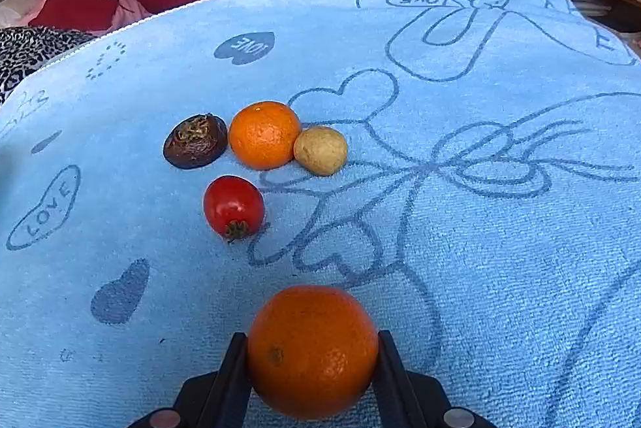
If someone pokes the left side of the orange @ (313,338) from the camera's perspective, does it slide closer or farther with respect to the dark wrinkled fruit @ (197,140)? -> farther
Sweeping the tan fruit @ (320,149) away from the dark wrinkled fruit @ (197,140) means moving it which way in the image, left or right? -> right
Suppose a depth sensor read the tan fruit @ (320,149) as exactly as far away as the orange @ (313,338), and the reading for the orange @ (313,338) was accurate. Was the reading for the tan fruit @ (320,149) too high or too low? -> too low
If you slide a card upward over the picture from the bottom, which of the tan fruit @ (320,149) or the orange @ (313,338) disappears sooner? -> the orange
